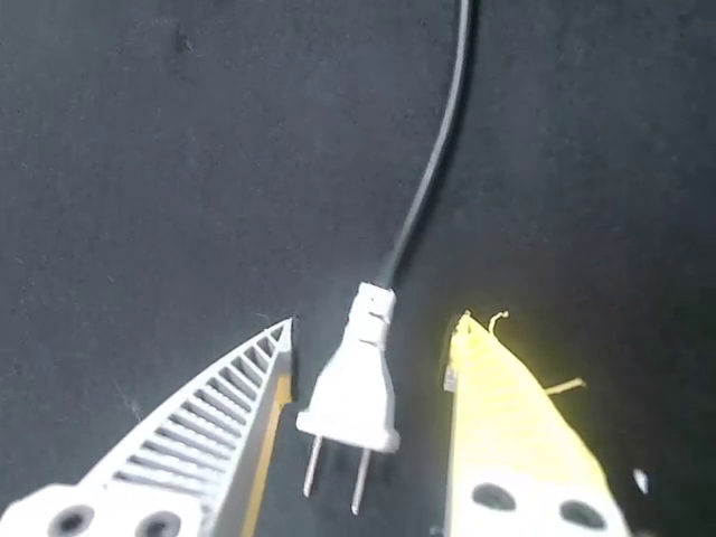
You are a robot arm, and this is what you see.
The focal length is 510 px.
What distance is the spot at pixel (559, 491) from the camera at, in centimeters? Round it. 8 cm.
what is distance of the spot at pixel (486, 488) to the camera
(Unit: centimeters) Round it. 8 cm.
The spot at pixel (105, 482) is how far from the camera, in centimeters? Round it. 8 cm.
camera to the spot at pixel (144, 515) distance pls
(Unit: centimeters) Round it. 7 cm.
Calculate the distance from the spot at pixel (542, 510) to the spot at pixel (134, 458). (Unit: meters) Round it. 0.06 m.
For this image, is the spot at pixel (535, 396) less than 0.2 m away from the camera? Yes.
